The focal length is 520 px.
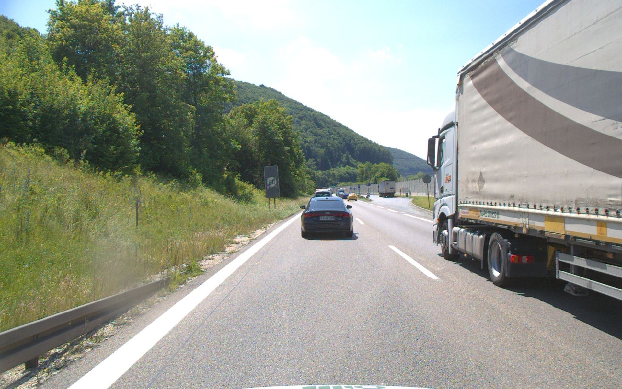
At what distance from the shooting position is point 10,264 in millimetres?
9213

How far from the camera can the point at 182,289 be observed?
854 cm

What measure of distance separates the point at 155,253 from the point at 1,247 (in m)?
3.11

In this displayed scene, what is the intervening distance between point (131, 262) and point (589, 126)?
8471 mm

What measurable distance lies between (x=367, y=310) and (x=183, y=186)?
1080 inches

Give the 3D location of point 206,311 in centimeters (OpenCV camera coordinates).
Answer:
(-147, 153, 700)

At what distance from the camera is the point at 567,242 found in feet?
22.1

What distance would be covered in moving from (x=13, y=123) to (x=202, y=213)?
9.37m

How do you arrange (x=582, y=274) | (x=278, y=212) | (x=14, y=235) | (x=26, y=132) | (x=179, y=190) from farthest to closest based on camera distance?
(x=278, y=212)
(x=179, y=190)
(x=26, y=132)
(x=14, y=235)
(x=582, y=274)

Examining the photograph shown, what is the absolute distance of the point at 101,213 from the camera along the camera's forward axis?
14.8 m

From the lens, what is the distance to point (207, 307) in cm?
715

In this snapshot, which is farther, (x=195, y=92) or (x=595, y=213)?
(x=195, y=92)

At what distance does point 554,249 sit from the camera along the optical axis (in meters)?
8.02

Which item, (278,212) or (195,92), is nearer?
(278,212)

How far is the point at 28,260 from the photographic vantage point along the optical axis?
987 centimetres

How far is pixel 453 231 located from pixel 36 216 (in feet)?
32.2

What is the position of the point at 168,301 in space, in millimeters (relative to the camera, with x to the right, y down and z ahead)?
(-2138, 1526, 7570)

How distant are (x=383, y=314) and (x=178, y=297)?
317 centimetres

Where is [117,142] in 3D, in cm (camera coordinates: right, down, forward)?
(-1057, -247, 2779)

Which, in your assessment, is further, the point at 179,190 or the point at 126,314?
the point at 179,190

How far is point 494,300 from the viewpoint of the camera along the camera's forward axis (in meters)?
7.79

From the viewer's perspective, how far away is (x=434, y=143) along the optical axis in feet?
43.1

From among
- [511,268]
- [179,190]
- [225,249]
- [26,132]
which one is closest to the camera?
[511,268]
